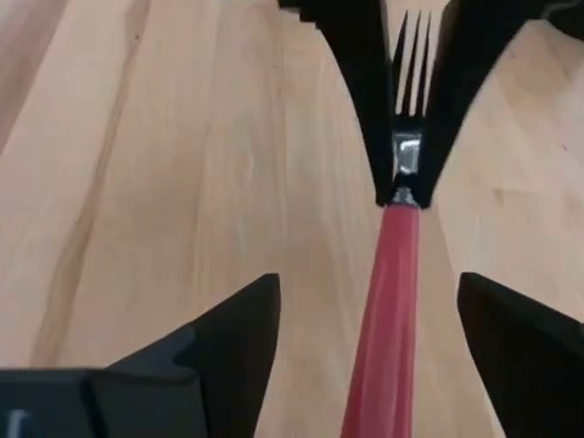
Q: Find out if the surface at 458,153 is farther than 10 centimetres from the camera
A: Yes
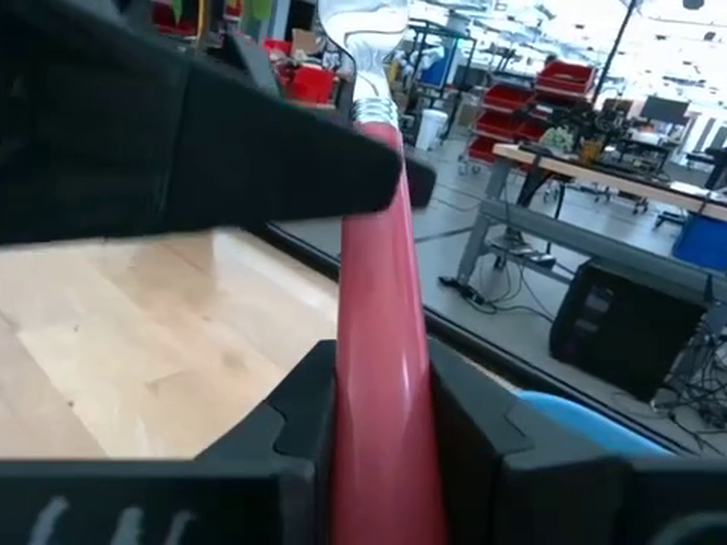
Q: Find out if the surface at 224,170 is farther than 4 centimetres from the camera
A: Yes
